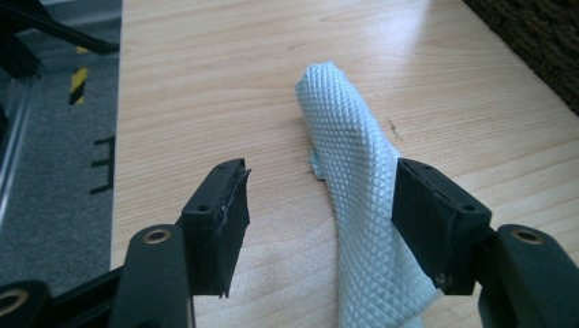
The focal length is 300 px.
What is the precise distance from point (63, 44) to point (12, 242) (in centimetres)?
81.9

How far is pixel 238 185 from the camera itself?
0.09 m

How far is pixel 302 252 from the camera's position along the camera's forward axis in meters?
0.15

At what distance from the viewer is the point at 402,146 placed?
0.576 ft

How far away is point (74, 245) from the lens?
77.2 cm

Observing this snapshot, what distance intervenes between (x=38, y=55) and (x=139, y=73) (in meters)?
1.33

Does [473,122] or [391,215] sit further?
[473,122]

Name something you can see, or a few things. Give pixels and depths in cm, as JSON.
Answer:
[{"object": "cloth", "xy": [355, 178], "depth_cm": 13.8}]

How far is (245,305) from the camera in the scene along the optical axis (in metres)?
0.14

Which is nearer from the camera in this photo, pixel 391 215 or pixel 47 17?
pixel 391 215

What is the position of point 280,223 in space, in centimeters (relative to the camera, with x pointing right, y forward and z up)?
(-0.5, 15.5, -3.1)

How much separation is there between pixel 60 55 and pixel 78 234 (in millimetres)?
791

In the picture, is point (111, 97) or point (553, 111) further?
point (111, 97)

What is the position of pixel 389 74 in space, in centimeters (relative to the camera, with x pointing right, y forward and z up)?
(7.0, 20.7, 6.3)

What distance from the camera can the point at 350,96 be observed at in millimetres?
156

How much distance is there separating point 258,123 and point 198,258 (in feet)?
0.41

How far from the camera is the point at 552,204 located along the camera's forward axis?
15.5cm

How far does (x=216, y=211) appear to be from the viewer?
7.3cm
